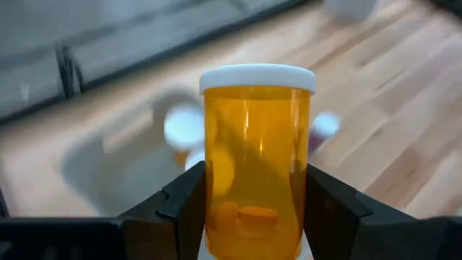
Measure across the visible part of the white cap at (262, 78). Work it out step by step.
Actual span ≈ 4.0 cm
Endpoints: (200, 78), (315, 78)
Span in pixels = 315 - 200 = 115 px
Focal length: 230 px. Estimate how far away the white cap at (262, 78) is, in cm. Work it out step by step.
Distance from the camera = focal length × actual span / span in pixels = 230 × 4.0 / 115 = 8.0 cm
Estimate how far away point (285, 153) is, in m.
0.076
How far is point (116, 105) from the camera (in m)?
0.323
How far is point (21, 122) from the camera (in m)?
0.285
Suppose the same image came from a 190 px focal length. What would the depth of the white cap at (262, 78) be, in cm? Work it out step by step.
Distance from the camera = focal length × actual span / span in pixels = 190 × 4.0 / 115 = 6.6 cm
